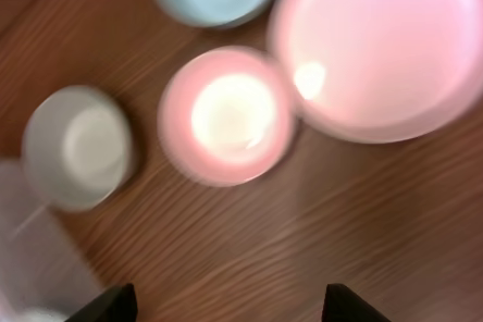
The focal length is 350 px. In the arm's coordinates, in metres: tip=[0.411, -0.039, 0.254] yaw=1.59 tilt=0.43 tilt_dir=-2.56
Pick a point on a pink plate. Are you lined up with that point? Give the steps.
Pink plate: pixel (389, 47)
Going straight down, the gripper lands at: (287, 193)
Offset right in the image: about 0.089 m
Offset up in the image: about 0.135 m
Image right, in the arm's axes = (cos(yaw), sin(yaw)) = (cos(1.59), sin(1.59)) = (-0.019, 1.000)
Image up, in the arm's axes = (-sin(yaw), cos(yaw)) = (-1.000, -0.019)
Move = offset right * image right + offset up * image up = 0.089 * (-0.019, 1.000) + 0.135 * (-1.000, -0.019) = (-0.137, 0.086) m
New position = tip + move = (0.411, -0.039) + (-0.137, 0.086) = (0.274, 0.047) m
Distance to move = sqrt((-0.137)^2 + 0.086^2) = 0.162 m
Lined up (within 0.02 m)? 0.162 >= 0.02, so no
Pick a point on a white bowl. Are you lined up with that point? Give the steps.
White bowl: pixel (77, 138)
Going straight down, the gripper lands at: (287, 193)
Offset right in the image: about -0.237 m
Offset up in the image: about 0.055 m
Image right, in the arm's axes = (cos(yaw), sin(yaw)) = (cos(1.59), sin(1.59)) = (-0.019, 1.000)
Image up, in the arm's axes = (-sin(yaw), cos(yaw)) = (-1.000, -0.019)
Move = offset right * image right + offset up * image up = -0.237 * (-0.019, 1.000) + 0.055 * (-1.000, -0.019) = (-0.050, -0.238) m
New position = tip + move = (0.411, -0.039) + (-0.050, -0.238) = (0.361, -0.277) m
Distance to move = sqrt((-0.050)^2 + (-0.238)^2) = 0.243 m
Lined up (within 0.02 m)? 0.243 >= 0.02, so no
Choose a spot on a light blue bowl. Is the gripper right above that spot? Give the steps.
Light blue bowl: pixel (202, 2)
Going straight down, the gripper lands at: (287, 193)
Offset right in the image: about -0.087 m
Offset up in the image: about 0.191 m
Image right, in the arm's axes = (cos(yaw), sin(yaw)) = (cos(1.59), sin(1.59)) = (-0.019, 1.000)
Image up, in the arm's axes = (-sin(yaw), cos(yaw)) = (-1.000, -0.019)
Move = offset right * image right + offset up * image up = -0.087 * (-0.019, 1.000) + 0.191 * (-1.000, -0.019) = (-0.189, -0.091) m
New position = tip + move = (0.411, -0.039) + (-0.189, -0.091) = (0.222, -0.130) m
Distance to move = sqrt((-0.189)^2 + (-0.091)^2) = 0.210 m
Lined up (within 0.02 m)? 0.210 >= 0.02, so no
